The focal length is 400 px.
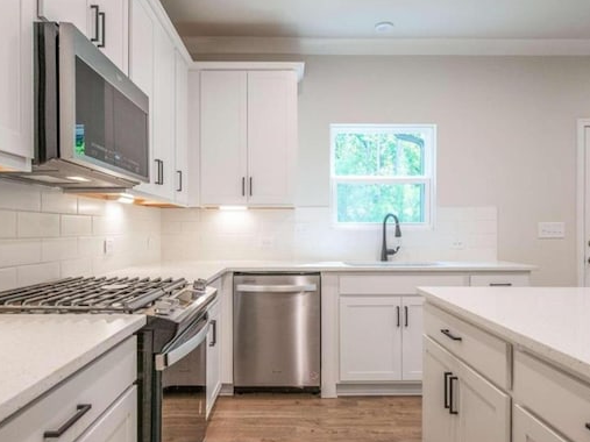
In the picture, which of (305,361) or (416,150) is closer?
(305,361)

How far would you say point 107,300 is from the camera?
52.3 inches

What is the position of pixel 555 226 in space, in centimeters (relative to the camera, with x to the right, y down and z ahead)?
(224, 5, 337)

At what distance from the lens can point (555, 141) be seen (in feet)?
11.1

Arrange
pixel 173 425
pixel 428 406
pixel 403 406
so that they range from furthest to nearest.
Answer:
1. pixel 403 406
2. pixel 428 406
3. pixel 173 425

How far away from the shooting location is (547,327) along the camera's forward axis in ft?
3.47

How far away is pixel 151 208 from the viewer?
312 cm

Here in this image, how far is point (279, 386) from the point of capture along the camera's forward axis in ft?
8.83

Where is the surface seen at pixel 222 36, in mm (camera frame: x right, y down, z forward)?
(-587, -1503, 3262)

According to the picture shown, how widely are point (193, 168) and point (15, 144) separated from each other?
1.88m

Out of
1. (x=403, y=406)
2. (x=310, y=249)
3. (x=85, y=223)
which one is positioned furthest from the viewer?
(x=310, y=249)

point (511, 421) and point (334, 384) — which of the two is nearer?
point (511, 421)

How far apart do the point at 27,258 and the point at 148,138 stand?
0.77 m

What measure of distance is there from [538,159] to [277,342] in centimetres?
268

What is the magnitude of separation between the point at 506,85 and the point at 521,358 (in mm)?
3050

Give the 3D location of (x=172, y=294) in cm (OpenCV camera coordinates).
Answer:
(-49, 30, 158)

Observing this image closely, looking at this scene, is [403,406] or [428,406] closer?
[428,406]

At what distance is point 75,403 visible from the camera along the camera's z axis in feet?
2.78

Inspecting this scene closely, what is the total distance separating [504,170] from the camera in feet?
11.1

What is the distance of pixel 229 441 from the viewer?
2136 mm

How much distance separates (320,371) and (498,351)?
175 centimetres

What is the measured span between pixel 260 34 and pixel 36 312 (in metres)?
2.74

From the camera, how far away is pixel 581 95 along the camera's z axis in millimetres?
3383
